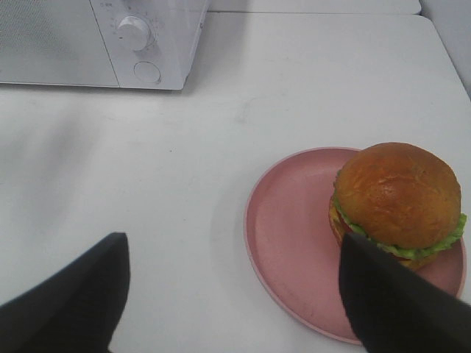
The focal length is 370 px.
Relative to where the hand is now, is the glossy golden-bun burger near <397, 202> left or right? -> right
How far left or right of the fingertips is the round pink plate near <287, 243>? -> right: 6 cm
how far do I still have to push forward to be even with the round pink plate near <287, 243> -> 22 cm
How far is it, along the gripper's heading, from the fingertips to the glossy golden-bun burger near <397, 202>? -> 17 cm
